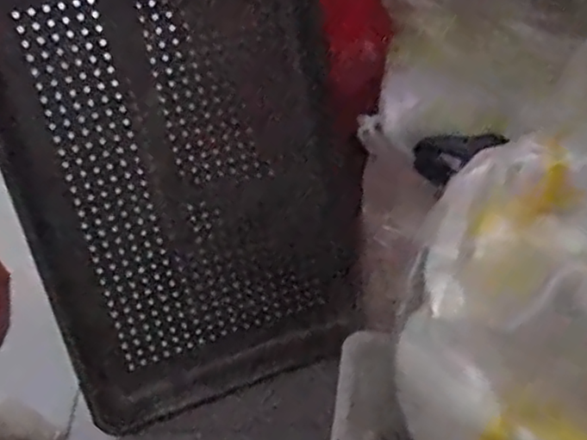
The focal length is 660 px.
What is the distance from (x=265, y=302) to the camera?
931 millimetres

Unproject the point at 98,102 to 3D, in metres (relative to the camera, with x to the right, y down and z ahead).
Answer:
(-0.230, -0.139, 0.780)

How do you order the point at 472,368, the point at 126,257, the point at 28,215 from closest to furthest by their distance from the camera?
the point at 472,368
the point at 28,215
the point at 126,257

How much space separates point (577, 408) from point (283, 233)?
63.3cm

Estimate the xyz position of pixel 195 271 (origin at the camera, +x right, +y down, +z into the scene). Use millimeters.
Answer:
(-131, 69, 892)

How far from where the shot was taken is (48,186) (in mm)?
775

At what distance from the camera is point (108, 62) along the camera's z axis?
2.529 ft

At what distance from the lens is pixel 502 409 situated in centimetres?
30.9

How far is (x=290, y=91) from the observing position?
832 millimetres

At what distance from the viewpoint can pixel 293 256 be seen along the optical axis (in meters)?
0.92

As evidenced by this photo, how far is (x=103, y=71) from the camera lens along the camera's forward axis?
77.2cm

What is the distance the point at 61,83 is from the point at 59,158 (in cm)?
8.8

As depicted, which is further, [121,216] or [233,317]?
[233,317]

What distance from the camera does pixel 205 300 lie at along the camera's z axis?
2.980 ft

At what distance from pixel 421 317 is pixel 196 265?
0.54 metres

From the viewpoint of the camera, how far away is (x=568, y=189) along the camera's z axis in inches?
14.35

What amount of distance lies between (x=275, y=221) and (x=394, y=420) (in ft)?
1.21

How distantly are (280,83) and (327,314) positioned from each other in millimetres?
334

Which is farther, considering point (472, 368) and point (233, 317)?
point (233, 317)

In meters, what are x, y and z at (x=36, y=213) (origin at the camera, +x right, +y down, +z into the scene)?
(-0.297, -0.007, 0.774)

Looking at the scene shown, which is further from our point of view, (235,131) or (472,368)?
(235,131)

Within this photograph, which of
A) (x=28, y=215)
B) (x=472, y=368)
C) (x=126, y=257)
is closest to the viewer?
(x=472, y=368)

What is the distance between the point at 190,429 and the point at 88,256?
27.9 cm
